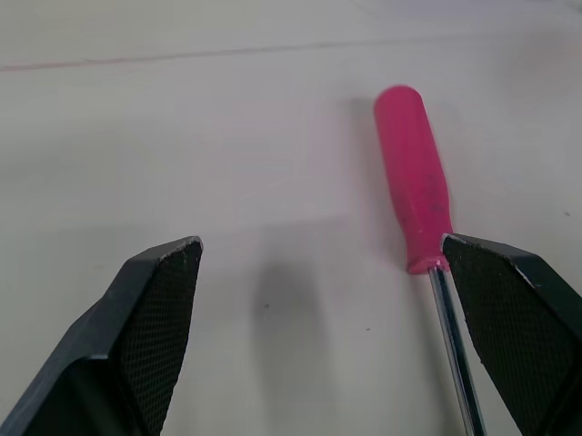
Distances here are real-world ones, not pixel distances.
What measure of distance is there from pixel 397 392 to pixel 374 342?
0.054 ft

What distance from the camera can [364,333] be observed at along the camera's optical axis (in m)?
0.12

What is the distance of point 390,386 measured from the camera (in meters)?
0.11

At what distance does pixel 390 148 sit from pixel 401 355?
0.08 m

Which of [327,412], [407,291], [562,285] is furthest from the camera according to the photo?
[407,291]

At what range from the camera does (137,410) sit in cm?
6.1

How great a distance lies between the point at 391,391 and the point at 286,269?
0.05 meters

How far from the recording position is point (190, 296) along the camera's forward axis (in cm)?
9.0

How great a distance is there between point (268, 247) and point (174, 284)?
57 millimetres

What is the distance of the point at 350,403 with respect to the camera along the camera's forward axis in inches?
4.28

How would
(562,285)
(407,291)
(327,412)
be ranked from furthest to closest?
(407,291), (327,412), (562,285)

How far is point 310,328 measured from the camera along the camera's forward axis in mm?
120

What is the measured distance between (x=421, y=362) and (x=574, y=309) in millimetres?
63

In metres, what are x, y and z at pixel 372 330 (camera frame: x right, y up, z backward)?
(0.028, -0.037, -0.121)

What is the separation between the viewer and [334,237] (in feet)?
0.45

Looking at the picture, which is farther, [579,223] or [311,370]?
[579,223]

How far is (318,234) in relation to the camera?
0.14 m

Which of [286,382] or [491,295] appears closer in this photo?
[491,295]

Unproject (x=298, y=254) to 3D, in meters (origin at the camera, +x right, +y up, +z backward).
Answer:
(0.003, -0.013, -0.133)

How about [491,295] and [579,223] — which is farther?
[579,223]

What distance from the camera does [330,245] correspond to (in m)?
0.14

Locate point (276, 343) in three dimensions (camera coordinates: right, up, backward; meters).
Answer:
(-0.004, -0.041, -0.116)

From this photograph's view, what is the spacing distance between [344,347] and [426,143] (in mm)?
85
